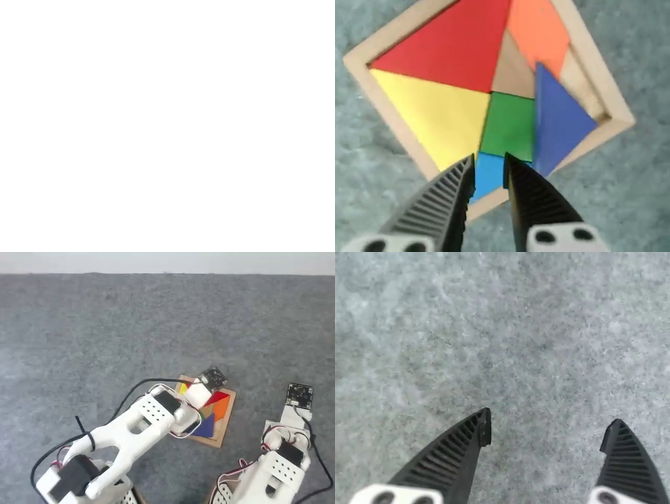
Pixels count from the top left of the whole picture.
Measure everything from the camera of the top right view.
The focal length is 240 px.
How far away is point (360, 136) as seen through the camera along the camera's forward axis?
0.428 ft

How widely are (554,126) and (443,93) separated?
0.06 metres

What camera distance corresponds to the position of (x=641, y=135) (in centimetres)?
12.7

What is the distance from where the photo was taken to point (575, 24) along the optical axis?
0.11 metres

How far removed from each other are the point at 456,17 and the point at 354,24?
0.05 meters

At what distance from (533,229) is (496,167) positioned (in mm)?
62

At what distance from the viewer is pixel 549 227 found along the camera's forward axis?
7.3 cm

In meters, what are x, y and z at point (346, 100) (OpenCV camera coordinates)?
(-0.079, -0.012, 0.124)

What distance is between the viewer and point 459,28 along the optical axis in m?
0.11

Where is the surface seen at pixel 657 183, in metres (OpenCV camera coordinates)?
(0.091, 0.034, 0.136)

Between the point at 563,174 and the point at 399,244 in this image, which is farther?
the point at 563,174

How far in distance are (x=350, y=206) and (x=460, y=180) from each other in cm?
9.3

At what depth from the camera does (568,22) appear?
0.363 ft

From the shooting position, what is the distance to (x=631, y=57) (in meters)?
0.11

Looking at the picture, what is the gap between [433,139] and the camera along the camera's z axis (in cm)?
12.9

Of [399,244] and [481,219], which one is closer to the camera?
[399,244]

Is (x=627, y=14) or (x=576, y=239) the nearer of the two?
(x=576, y=239)
